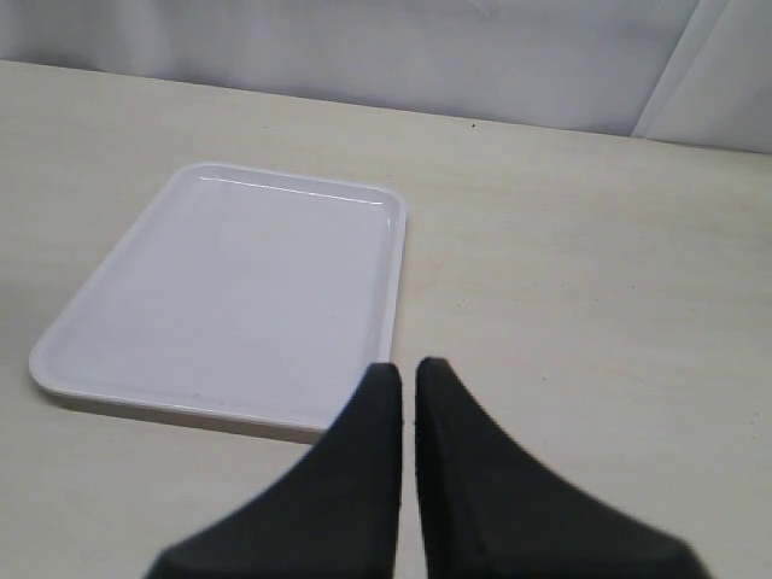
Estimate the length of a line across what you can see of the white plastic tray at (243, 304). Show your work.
True size ≈ 19.8 cm
Edge pixels: (95, 273), (393, 316)
Size in pixels = √((393 - 95)² + (316 - 273)²) = 301 px
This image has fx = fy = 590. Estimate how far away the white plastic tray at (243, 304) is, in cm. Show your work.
Depth = focal length · true size / size in pixels = 590 · 19.8 / 301 = 38.8 cm
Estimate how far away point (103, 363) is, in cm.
34.3
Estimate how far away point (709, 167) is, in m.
0.656
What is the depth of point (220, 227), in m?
0.466
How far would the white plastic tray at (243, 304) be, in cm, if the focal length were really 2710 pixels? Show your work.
Depth = focal length · true size / size in pixels = 2710 · 19.8 / 301 = 178.3 cm
